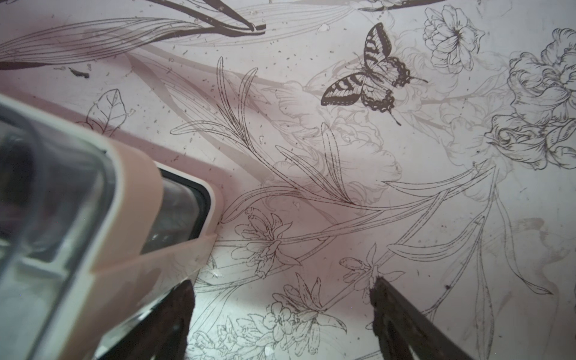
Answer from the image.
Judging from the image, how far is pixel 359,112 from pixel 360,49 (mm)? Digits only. 55
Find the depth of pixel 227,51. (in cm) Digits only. 17.2
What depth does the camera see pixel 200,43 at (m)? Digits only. 0.172
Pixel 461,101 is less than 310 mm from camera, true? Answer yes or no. Yes.
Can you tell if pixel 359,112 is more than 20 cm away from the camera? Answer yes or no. No.
